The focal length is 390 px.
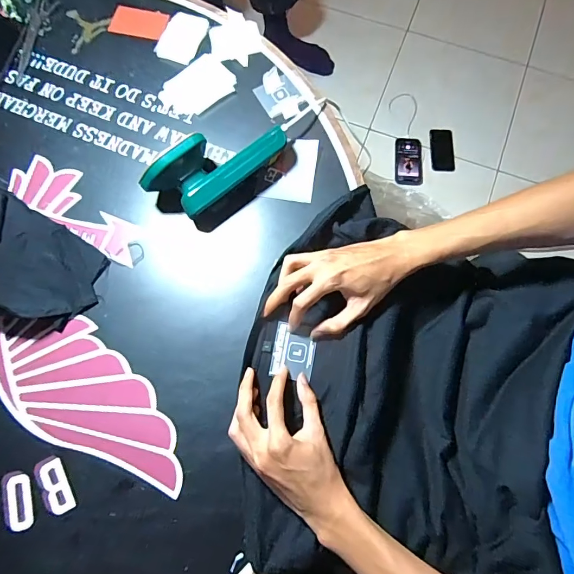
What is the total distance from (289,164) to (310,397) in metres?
0.312

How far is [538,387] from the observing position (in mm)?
417

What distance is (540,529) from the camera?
36.7 centimetres

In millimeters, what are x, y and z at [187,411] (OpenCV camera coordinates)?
(-117, 147, 473)

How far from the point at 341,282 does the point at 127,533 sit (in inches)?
14.31

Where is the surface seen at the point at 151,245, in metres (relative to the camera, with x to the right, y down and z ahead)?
(-0.179, -0.055, 0.523)

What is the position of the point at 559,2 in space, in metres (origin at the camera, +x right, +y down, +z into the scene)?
(0.936, -0.977, 1.309)

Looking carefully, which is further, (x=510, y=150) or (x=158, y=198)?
(x=510, y=150)

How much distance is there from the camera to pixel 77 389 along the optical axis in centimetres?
48.3

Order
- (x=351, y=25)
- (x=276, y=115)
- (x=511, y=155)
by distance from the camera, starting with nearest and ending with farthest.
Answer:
(x=276, y=115) → (x=511, y=155) → (x=351, y=25)

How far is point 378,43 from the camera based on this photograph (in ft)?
4.147

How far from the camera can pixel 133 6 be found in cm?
61.5

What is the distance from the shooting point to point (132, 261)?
0.519 m

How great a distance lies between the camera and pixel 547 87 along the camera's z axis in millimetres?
1194

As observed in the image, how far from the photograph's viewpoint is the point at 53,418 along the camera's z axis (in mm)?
476

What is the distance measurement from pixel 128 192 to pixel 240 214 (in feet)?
0.524

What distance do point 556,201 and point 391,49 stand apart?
1.099 metres

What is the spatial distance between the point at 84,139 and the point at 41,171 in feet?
0.243

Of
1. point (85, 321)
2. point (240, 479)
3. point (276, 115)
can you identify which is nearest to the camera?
point (240, 479)

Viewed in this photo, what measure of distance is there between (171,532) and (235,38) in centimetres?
67.0

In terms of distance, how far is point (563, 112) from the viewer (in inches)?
45.88

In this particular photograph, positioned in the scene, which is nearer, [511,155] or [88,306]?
[88,306]

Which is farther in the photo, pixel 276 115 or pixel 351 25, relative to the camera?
pixel 351 25
